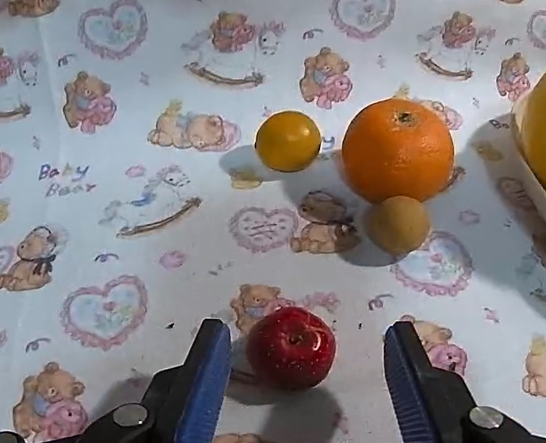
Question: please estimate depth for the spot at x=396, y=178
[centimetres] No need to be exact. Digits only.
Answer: 17

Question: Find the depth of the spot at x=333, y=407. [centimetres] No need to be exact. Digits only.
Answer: 13

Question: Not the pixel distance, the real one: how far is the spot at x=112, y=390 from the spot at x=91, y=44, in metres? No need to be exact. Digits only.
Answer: 0.17

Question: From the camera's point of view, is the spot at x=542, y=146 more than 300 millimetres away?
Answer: No.

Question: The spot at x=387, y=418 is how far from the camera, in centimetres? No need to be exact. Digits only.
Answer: 13

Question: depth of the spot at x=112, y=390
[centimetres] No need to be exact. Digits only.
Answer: 14

